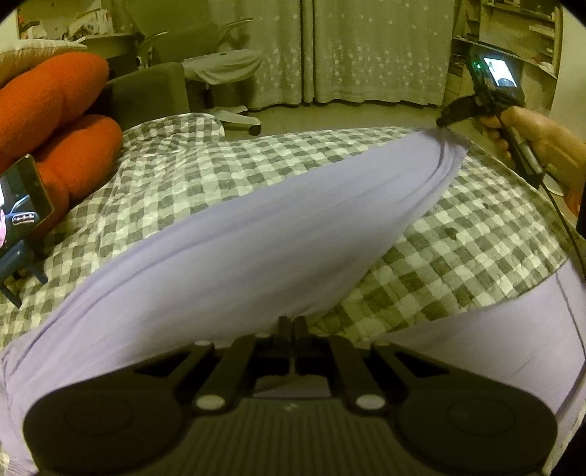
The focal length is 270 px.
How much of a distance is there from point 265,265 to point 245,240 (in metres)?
0.03

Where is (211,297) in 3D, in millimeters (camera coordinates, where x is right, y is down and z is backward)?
(-53, 27, -181)

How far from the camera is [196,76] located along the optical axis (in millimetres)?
923

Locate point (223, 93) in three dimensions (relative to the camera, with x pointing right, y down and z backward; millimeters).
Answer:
(-410, -1022, -1447)

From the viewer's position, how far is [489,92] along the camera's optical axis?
0.765 feet

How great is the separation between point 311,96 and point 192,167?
166.1 cm

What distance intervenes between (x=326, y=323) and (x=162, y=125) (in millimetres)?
517

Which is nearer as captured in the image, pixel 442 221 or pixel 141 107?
pixel 442 221

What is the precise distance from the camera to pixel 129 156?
1.284ft

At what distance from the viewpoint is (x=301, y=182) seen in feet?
0.90

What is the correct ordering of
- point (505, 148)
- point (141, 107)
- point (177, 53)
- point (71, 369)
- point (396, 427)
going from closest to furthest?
point (396, 427), point (71, 369), point (505, 148), point (141, 107), point (177, 53)

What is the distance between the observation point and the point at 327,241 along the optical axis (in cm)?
21.6

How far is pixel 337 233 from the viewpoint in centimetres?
22.2

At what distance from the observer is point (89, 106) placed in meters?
0.31

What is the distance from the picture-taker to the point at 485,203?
0.843ft

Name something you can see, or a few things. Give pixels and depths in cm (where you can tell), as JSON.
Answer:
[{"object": "phone", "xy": [23, 205]}, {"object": "lilac cloth", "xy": [256, 238], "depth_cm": 21.8}, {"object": "small display", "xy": [500, 71]}]

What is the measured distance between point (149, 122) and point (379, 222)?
1.634ft

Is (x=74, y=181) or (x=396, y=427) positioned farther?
(x=74, y=181)
